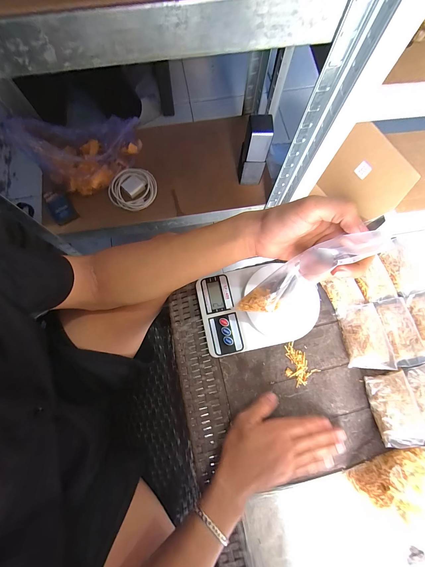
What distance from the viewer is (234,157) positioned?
67.5 cm

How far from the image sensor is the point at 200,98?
1.072m

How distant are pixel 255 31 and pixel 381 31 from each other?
0.456 feet

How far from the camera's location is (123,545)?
0.333m

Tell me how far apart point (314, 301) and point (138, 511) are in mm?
434

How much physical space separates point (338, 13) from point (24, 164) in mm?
1184

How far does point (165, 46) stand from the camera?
266mm

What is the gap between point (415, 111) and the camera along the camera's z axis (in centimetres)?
35.8

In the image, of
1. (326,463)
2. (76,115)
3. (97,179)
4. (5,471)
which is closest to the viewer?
(5,471)

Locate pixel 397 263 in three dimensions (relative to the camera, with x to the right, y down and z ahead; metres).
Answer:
(0.305, -0.033, 0.389)

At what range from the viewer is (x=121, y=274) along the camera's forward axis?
0.310 meters

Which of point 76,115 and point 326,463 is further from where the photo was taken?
point 76,115

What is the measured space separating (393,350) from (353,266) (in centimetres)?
22.6

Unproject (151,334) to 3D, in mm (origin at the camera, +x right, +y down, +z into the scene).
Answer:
(-131, 111, 512)

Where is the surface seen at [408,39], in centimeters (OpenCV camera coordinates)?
(21.8, -27.2, 26.3)

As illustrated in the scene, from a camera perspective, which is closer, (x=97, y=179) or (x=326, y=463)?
(x=326, y=463)

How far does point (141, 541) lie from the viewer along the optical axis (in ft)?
1.130

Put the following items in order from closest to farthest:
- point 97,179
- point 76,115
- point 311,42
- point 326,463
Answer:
point 311,42
point 326,463
point 97,179
point 76,115

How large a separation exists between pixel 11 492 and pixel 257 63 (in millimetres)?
823

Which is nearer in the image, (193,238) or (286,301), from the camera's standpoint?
(193,238)

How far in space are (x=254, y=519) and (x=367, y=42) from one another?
24.38 inches

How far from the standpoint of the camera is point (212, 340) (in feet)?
1.203

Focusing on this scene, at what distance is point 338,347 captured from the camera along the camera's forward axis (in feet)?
1.241
